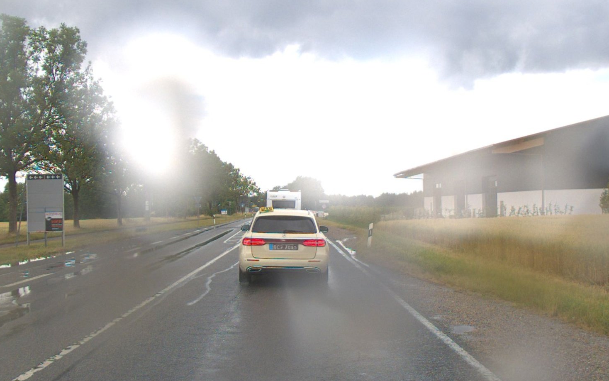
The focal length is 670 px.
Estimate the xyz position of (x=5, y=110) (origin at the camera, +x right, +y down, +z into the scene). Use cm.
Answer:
(-1826, -465, 4070)

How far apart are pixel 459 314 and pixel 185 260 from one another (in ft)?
37.9

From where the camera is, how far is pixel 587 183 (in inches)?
2478

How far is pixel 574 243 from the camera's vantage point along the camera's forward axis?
17.1m

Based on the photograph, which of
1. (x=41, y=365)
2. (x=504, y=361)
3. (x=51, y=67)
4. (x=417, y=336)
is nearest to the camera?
(x=41, y=365)

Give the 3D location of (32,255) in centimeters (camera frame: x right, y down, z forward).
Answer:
(-1088, 245, 2658)

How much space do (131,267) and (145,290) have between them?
230 inches

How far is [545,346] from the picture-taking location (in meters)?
7.83

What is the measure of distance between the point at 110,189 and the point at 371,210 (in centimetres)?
2433

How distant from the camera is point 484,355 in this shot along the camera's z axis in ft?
23.3

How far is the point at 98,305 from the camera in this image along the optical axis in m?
10.7

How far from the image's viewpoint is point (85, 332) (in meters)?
8.28

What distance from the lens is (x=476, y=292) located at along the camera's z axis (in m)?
12.8

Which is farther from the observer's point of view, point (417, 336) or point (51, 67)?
point (51, 67)

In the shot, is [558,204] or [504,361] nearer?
[504,361]

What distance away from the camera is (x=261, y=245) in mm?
12625

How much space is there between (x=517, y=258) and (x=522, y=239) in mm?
979

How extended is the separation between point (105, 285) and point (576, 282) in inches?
396

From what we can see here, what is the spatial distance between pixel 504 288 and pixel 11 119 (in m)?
38.5

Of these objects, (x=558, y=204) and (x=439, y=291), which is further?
(x=558, y=204)

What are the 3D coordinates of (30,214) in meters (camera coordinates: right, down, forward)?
(-13.03, 1.10, 31.58)

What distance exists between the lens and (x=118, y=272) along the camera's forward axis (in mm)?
16646

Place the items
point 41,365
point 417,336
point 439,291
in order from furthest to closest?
point 439,291, point 417,336, point 41,365
